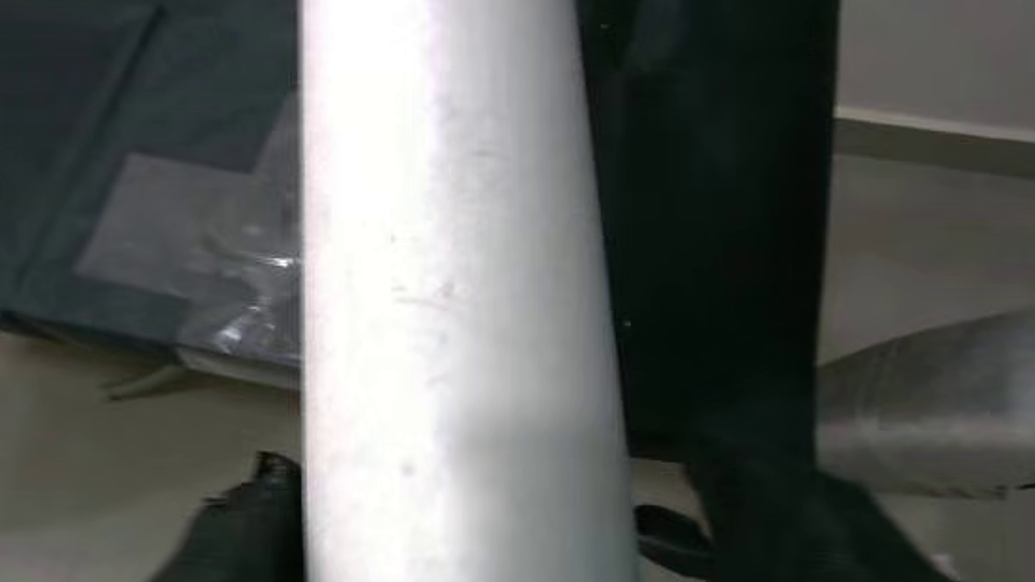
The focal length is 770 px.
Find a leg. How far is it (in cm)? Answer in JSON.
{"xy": [451, 420], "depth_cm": 8.2}
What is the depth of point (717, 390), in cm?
25.0
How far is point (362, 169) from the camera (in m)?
0.096
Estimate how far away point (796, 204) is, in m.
0.272
